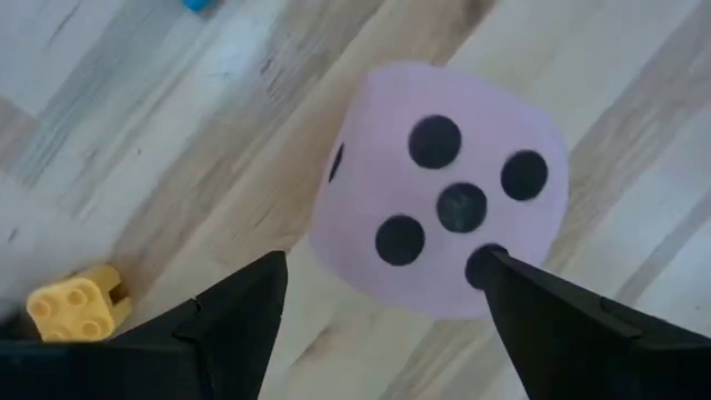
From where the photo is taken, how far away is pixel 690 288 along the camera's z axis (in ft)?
0.764

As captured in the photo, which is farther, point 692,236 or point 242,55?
point 692,236

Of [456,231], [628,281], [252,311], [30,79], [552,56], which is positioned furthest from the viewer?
[628,281]

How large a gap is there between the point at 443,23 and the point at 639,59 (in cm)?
11.6

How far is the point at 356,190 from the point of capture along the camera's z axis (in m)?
0.117

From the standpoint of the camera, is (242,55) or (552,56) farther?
(552,56)

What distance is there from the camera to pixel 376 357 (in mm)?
210

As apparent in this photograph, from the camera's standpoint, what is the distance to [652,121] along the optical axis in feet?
0.680

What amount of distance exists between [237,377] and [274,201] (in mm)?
122

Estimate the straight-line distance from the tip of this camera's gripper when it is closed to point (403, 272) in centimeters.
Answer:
1.3

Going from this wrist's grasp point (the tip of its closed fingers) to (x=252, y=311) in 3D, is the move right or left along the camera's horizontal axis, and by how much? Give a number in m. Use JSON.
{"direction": "left", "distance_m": 0.033}

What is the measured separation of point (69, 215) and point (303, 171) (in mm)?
115

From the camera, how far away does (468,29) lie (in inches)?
7.22

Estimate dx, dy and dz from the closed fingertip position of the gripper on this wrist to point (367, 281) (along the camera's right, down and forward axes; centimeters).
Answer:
(-0.7, 0.8, 1.4)

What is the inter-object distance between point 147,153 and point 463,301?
0.158 meters

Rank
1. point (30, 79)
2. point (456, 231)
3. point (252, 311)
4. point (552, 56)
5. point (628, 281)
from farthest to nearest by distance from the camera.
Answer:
point (628, 281), point (552, 56), point (30, 79), point (456, 231), point (252, 311)

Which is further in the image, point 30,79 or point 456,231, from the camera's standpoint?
point 30,79

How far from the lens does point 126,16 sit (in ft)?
0.530

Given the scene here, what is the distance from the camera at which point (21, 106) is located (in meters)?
0.162

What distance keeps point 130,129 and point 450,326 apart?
0.659 ft

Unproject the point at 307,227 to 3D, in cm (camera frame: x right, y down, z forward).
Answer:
(-2.7, 1.3, 19.1)

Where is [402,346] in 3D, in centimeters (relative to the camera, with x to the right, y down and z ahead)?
(2.6, 8.4, 21.1)

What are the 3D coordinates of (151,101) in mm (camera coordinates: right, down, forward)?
(-98, -48, 169)

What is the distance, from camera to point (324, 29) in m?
0.174

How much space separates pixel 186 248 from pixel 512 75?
0.637ft

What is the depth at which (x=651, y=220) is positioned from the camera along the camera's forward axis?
219 mm

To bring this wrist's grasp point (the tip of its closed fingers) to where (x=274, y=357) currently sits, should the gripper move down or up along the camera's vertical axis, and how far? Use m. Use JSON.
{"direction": "down", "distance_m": 0.068}
